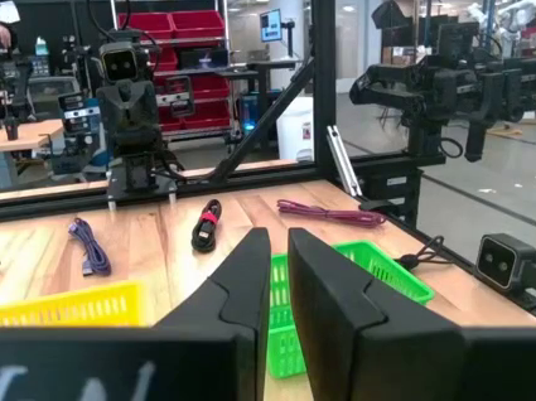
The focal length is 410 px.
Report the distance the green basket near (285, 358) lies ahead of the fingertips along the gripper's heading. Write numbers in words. Sixteen centimetres.
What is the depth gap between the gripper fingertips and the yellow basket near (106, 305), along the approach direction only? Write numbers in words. Twenty-one centimetres.
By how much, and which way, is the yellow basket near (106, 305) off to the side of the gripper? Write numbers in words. Left: thirteen centimetres.
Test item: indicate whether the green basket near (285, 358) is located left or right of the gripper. Right.
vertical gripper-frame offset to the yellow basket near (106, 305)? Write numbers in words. Down: eighteen centimetres.
